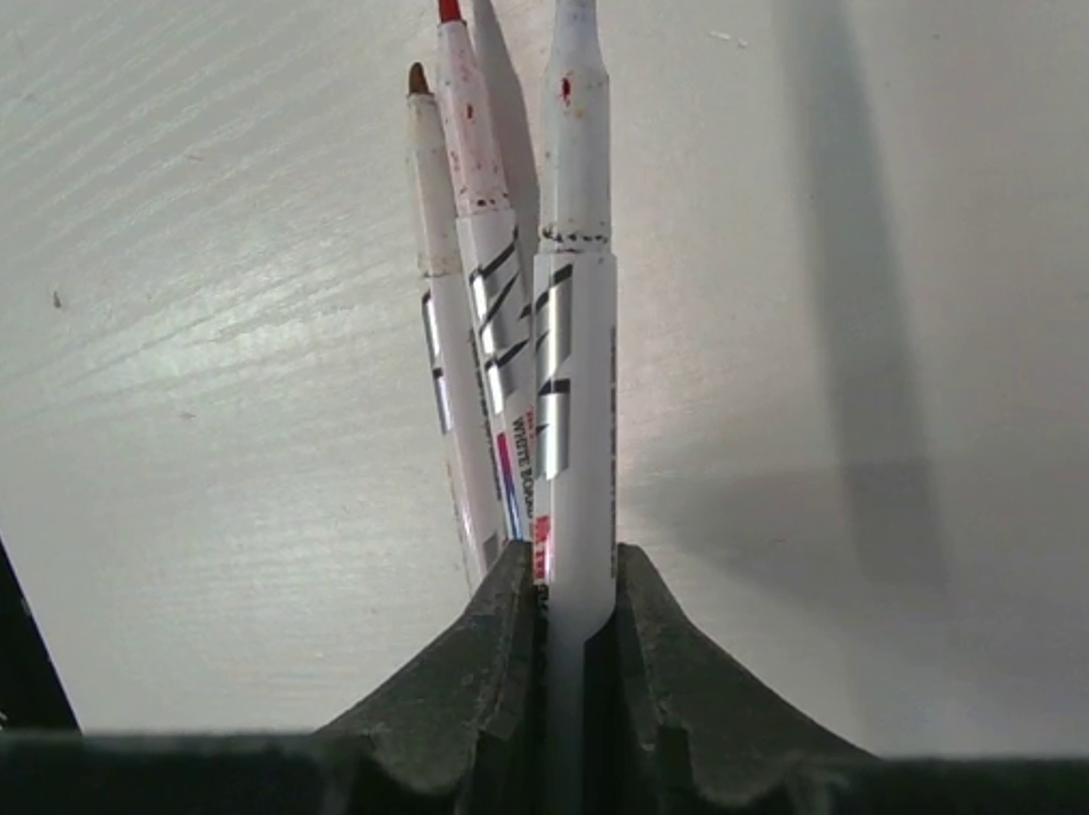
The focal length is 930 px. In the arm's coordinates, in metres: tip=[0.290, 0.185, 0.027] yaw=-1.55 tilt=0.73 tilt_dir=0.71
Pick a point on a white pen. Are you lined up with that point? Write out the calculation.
White pen: at (571, 274)
Where the gripper would land if it went straight down: (622, 529)
Error right in the picture ≈ 0.011 m (measured parallel to the ground, though from here the point appears left of the landing spot)
Error up in the picture ≈ 0.050 m
Picture right, in the arm's axes = (cos(yaw), sin(yaw)) = (cos(-1.55), sin(-1.55)) = (0.021, -1.000)
Picture up, in the arm's axes = (-sin(yaw), cos(yaw)) = (1.000, 0.021)
Move = error right * picture right + error up * picture up = 0.011 * (0.021, -1.000) + 0.050 * (1.000, 0.021) = (0.050, -0.010) m
New position = tip + move = (0.290, 0.185) + (0.050, -0.010) = (0.340, 0.175) m
Length of the move = sqrt(0.050^2 + (-0.010)^2) = 0.051 m
Lined up (within 0.02 m)? 0.051 >= 0.02, so no
